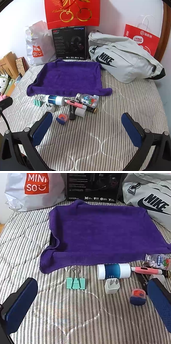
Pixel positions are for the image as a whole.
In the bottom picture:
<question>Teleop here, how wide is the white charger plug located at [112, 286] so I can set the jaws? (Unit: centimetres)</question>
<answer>3.2</answer>
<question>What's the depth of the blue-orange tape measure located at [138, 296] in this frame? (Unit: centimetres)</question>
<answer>25.3</answer>
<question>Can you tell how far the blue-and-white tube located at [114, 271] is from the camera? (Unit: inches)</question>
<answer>11.2</answer>
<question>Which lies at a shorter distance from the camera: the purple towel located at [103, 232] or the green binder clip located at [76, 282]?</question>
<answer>green binder clip</answer>
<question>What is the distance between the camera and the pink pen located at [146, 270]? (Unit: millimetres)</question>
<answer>296</answer>
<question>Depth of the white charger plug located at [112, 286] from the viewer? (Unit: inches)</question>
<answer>10.3</answer>
